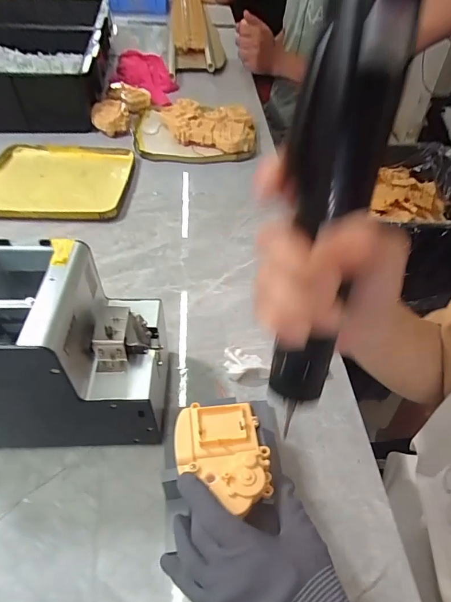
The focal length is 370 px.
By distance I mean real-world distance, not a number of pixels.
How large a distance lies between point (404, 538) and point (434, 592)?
54 millimetres

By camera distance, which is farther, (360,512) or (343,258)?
(360,512)

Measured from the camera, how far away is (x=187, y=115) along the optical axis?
2.896ft

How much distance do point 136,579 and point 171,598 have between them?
3.1 centimetres

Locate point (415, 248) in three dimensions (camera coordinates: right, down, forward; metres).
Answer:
(0.412, -0.103, 0.831)

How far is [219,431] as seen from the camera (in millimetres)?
299

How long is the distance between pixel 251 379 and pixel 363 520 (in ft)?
0.59

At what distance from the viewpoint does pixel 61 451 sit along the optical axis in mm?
338

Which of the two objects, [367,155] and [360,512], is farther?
[360,512]

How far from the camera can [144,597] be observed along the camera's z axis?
0.815 ft

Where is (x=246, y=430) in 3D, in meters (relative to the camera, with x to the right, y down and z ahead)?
(0.018, 0.111, 0.298)

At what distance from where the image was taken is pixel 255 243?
60.4cm

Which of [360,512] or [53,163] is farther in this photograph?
[53,163]

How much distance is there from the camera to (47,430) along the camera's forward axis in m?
0.33

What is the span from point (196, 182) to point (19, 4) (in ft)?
3.43

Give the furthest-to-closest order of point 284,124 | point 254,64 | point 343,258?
point 284,124
point 254,64
point 343,258

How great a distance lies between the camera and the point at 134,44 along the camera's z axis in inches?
53.72

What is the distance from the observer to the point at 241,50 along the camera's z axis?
1.09 meters

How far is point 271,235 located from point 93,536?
1.571 ft

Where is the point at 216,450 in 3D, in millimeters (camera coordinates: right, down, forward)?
(-7, 124, 286)

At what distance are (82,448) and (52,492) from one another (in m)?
0.04

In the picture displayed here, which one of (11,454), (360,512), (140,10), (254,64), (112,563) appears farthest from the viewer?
(140,10)

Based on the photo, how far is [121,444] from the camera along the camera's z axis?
341 mm
